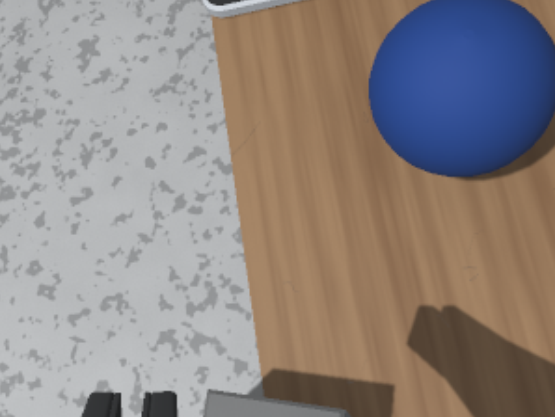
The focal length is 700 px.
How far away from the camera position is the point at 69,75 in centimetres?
34.2

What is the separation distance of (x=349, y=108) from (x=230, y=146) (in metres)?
0.06

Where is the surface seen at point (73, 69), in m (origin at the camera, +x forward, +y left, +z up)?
(0.343, 0.103, 0.070)

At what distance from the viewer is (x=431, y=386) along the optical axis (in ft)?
0.85

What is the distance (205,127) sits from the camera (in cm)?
31.8

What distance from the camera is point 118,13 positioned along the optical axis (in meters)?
0.35

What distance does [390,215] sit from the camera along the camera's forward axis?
0.941 feet

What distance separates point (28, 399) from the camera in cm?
28.5

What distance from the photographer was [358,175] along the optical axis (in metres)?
0.29

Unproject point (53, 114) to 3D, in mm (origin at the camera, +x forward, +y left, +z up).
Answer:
(335, 111, 47)

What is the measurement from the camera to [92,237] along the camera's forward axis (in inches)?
12.12

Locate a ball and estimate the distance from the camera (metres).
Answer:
(464, 84), 0.233 metres
